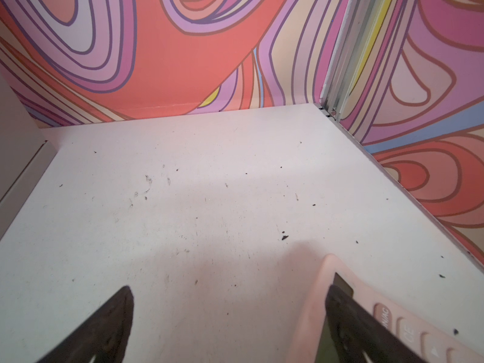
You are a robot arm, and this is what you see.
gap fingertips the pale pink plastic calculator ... 14 centimeters
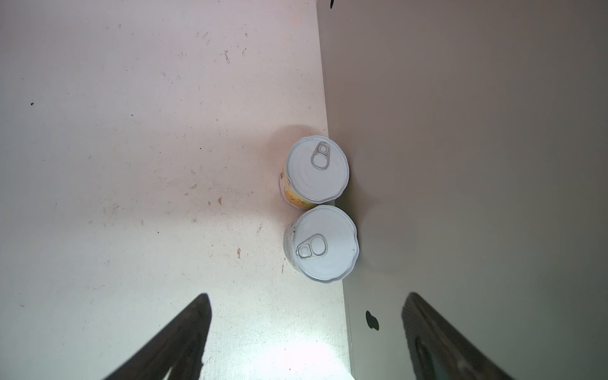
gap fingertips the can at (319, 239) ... 13 centimeters
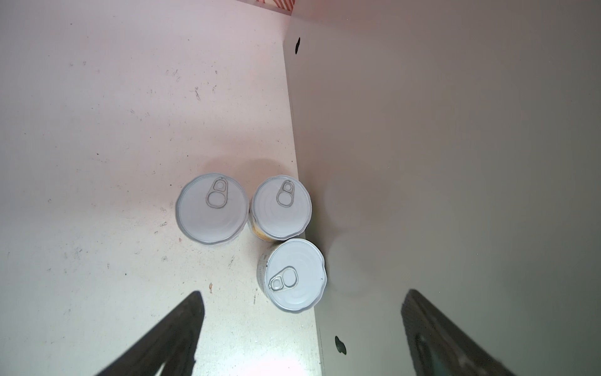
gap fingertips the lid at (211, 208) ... 17 centimeters
